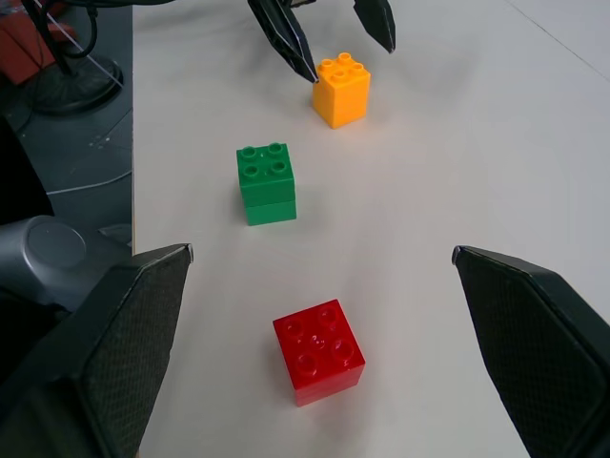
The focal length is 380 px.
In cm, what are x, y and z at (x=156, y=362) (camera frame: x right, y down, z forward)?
(-2.9, 2.7, 7.7)

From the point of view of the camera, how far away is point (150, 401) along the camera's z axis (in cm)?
7.3

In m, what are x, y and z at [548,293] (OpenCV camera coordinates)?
(0.045, 0.012, 0.068)

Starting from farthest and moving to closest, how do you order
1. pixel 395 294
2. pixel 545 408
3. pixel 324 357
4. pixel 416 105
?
pixel 416 105 → pixel 395 294 → pixel 324 357 → pixel 545 408

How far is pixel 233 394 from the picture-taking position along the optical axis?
0.577 ft

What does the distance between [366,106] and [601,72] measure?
212 mm

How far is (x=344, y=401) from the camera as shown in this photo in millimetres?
173

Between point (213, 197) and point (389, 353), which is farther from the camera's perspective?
point (213, 197)

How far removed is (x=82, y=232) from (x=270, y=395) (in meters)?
0.314

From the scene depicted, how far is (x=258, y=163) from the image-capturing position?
21.4 cm

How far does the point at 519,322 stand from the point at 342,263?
144 mm

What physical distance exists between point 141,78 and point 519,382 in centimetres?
35.6

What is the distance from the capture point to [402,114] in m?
0.287

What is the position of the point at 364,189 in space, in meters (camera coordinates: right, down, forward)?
(0.042, -0.026, 0.248)

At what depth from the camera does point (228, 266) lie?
218mm

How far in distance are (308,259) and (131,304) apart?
15.7cm

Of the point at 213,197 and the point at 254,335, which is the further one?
the point at 213,197

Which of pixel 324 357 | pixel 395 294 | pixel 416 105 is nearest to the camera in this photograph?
pixel 324 357

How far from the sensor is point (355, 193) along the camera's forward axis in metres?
0.246

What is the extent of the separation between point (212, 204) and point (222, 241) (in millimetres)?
31

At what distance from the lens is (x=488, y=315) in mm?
84

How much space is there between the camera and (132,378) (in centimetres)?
6.6

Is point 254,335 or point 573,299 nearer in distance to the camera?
point 573,299
